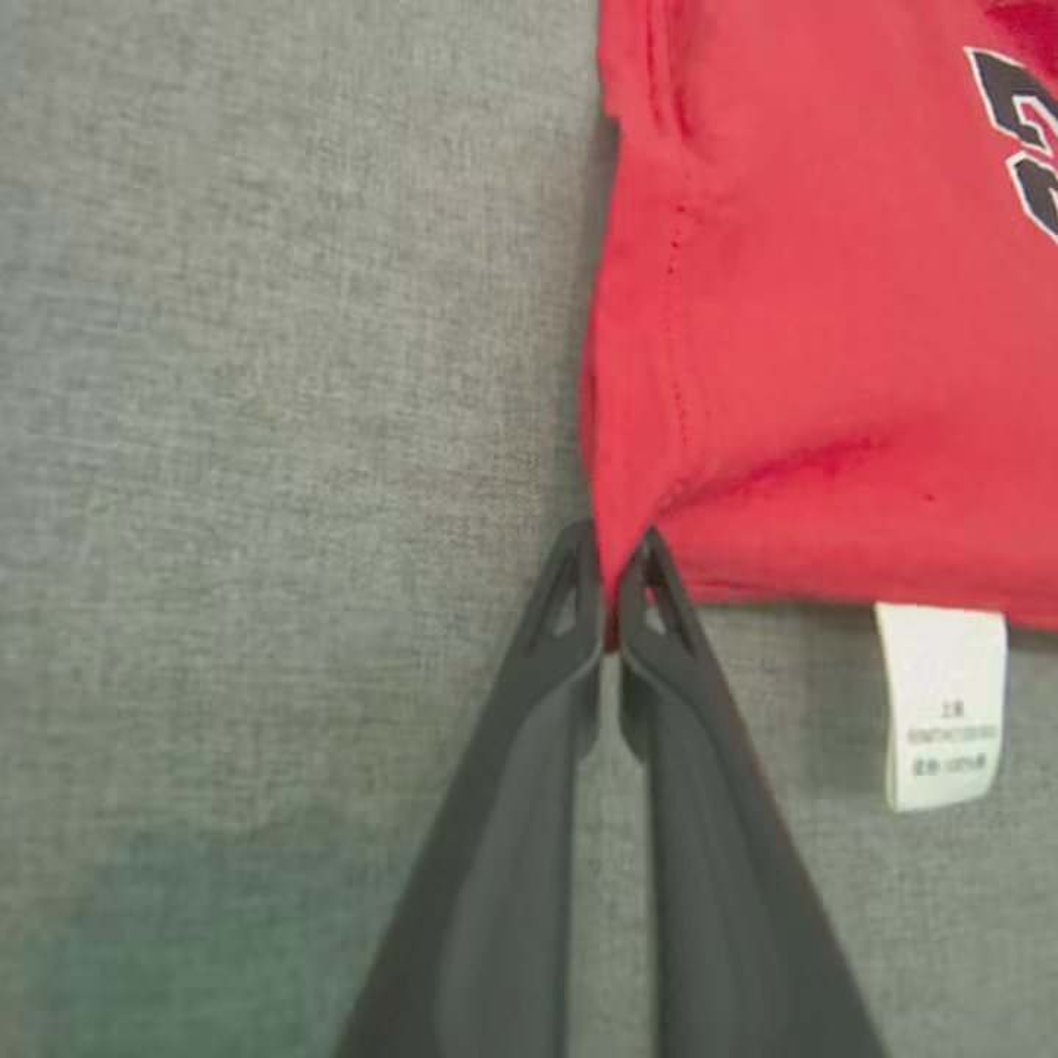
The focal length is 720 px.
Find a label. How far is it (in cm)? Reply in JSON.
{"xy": [944, 644], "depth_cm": 12.9}
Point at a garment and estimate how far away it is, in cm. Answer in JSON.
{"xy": [989, 384], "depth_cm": 16.3}
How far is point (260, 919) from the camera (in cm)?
9.0
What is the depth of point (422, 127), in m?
0.129
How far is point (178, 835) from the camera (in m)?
0.088
